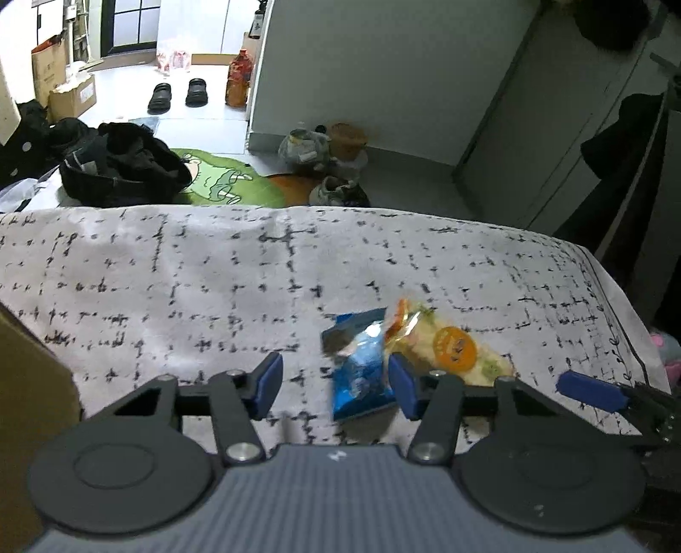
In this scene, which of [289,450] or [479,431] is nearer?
[289,450]

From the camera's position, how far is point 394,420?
0.581 ft

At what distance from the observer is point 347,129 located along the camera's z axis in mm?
1062

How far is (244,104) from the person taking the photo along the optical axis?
1.308 m

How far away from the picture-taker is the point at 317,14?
0.735m

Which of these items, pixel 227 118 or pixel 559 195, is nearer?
pixel 559 195

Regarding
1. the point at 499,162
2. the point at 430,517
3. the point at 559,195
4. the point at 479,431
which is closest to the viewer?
the point at 430,517

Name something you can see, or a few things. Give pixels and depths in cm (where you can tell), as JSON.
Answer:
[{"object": "blue foil packet", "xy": [362, 374], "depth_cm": 16.4}, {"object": "black bag", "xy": [124, 169], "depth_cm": 66.0}, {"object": "green mat", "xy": [221, 182], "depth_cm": 95.5}, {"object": "cardboard box", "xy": [26, 383]}, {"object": "grey patterned tablecloth", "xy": [170, 276], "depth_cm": 19.7}]

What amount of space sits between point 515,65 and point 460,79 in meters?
0.265

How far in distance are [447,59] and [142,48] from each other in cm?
245.5

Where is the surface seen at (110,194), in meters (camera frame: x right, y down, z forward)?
(-0.555, -0.219, 0.611)

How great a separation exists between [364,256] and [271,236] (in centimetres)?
7.3

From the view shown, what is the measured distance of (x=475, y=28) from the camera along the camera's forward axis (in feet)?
2.578

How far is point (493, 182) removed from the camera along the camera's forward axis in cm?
111.9

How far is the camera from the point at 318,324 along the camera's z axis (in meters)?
0.206

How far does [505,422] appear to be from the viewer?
0.065 m

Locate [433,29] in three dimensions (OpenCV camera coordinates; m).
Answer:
(0.336, -0.889, 0.800)

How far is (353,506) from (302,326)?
0.161m
